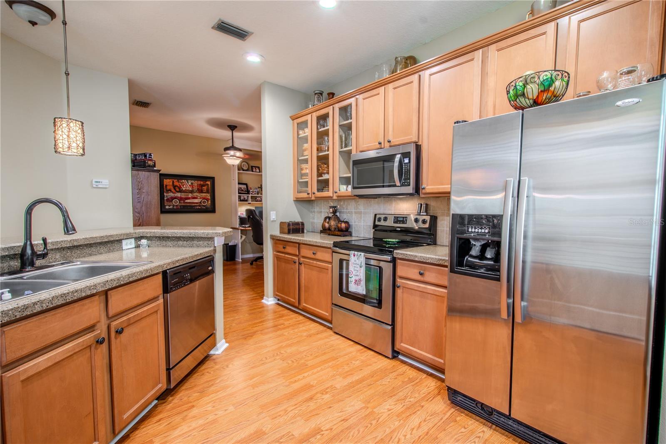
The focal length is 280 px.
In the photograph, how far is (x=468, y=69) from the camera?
7.11 feet

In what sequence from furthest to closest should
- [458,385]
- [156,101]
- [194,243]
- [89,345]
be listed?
[156,101], [194,243], [458,385], [89,345]

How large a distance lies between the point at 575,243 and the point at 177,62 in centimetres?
384

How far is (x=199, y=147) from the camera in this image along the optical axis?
21.1ft

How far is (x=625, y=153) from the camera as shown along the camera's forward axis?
4.00 feet

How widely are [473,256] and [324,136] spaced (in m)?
2.42

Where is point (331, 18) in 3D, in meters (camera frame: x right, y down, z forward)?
(-0.01, -1.70, 2.38)

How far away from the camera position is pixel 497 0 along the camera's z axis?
2166 mm

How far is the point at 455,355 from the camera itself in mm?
1810

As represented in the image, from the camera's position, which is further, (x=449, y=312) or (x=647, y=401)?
(x=449, y=312)

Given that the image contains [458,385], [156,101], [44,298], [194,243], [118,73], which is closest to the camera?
[44,298]

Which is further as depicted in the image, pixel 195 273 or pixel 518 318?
pixel 195 273

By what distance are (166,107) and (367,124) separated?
3590mm

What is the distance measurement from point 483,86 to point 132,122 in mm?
6013

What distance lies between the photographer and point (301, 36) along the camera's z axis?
2.63 meters

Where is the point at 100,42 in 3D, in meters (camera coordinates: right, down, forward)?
(-2.24, -1.72, 2.73)

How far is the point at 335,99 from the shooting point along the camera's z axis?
3.24 meters

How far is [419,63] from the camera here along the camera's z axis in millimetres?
2707

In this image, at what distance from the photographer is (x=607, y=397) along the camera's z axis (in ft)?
4.21

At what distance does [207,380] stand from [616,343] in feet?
7.91

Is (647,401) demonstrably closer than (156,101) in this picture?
Yes

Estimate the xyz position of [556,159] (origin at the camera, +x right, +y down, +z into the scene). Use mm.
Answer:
(1099, -308, 1397)

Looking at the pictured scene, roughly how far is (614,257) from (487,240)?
0.52m
